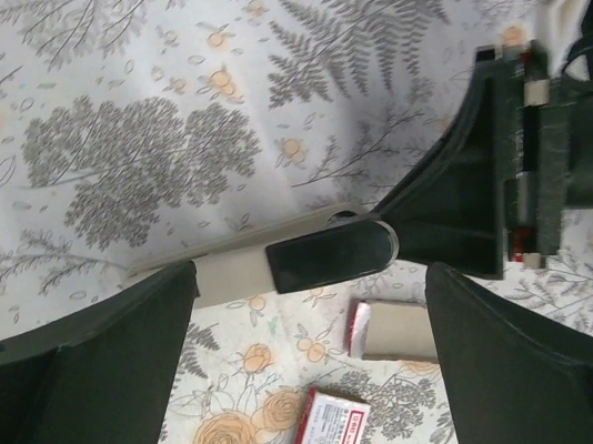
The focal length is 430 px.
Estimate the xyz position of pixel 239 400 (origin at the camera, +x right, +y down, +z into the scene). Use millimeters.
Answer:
(-36, 113, 278)

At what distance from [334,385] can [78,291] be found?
0.171m

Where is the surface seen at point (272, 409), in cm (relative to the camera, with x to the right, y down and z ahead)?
(-1.5, 12.1, 28.2)

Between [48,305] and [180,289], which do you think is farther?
[48,305]

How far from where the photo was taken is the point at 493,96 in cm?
16.8

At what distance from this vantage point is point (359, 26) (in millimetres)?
280

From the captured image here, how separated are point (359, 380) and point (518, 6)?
0.290 m

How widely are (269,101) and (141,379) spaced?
201 millimetres

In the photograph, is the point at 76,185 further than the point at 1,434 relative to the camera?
Yes

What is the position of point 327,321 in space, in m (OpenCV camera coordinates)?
(0.020, 0.066, 0.286)

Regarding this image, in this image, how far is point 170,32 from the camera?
259 mm

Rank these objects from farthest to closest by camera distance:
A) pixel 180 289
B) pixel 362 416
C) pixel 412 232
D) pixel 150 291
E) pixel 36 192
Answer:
pixel 362 416
pixel 36 192
pixel 412 232
pixel 180 289
pixel 150 291

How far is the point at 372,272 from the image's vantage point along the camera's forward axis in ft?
0.725

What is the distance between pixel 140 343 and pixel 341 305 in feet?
0.638

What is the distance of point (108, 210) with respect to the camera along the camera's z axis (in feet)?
0.846

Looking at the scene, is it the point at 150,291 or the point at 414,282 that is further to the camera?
the point at 414,282

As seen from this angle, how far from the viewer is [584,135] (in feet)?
0.563

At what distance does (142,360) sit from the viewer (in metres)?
0.109

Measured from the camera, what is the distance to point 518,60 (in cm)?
16.1

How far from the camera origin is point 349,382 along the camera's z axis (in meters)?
0.291

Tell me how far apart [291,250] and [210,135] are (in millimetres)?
95

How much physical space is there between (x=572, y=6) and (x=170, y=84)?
8.20 inches

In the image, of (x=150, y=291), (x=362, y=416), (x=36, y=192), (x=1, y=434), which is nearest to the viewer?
(x=1, y=434)
